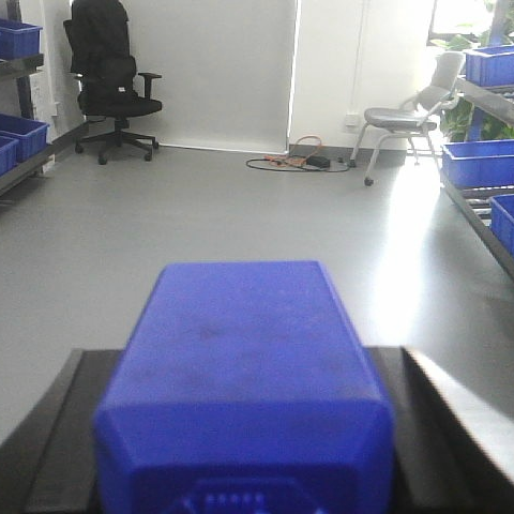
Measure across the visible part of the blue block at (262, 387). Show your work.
Real span ≈ 4.0 cm
Edges: (107, 387), (382, 387)
Apparent span = 382 - 107 = 275 px
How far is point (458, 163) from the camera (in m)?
2.723
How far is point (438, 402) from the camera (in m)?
0.087
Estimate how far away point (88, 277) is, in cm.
216.7
